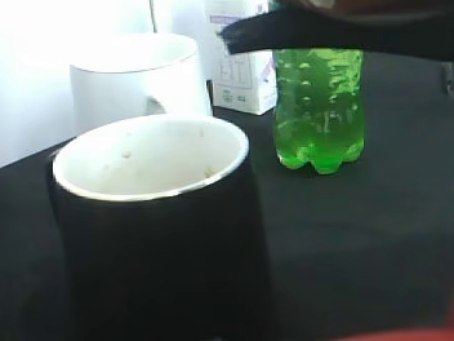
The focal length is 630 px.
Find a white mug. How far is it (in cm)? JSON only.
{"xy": [138, 78], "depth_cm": 36.0}
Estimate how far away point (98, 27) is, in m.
0.50
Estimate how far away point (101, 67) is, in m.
0.40
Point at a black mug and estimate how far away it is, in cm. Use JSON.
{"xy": [160, 255], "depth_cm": 23.2}
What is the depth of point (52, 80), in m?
0.48
